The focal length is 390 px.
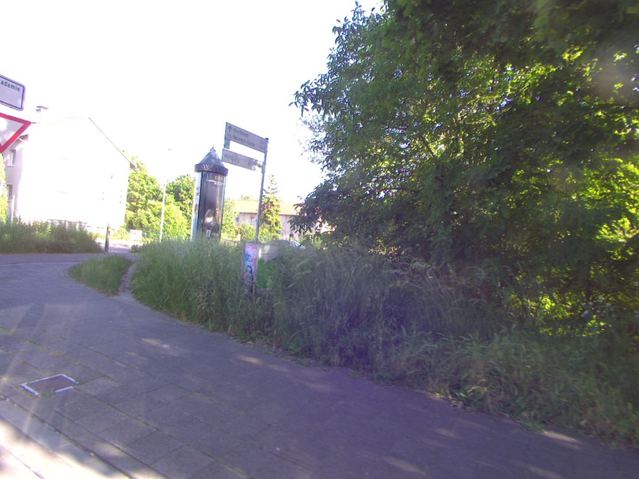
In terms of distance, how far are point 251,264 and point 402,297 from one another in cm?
269

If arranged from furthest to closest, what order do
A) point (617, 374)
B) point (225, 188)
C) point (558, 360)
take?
point (225, 188), point (558, 360), point (617, 374)

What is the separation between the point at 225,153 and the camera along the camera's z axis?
6.24m

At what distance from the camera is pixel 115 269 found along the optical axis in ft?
30.6

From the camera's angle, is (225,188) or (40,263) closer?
(40,263)

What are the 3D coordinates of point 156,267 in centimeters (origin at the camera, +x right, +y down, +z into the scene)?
(-317, 53, 759)

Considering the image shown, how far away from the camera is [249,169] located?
6.79m

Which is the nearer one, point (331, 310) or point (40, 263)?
point (331, 310)

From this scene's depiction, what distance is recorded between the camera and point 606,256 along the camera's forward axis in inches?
243

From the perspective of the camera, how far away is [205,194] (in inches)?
770

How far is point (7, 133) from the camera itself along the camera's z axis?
739 centimetres

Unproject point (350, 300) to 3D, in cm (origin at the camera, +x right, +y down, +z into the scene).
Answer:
(44, 85, 563)

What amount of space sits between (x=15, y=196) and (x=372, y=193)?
3353cm

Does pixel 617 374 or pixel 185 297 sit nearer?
pixel 617 374

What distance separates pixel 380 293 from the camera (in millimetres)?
5381

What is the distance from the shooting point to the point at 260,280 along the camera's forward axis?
6.69 metres

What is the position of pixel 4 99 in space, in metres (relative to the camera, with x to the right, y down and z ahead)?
(-5.99, -2.56, 7.45)

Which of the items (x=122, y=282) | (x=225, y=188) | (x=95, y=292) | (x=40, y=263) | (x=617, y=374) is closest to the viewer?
(x=617, y=374)

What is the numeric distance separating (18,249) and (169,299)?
8.02 m

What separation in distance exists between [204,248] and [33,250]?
27.4ft

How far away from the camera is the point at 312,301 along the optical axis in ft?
20.2

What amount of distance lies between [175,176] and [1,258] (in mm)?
33786

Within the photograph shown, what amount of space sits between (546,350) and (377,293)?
87.5 inches
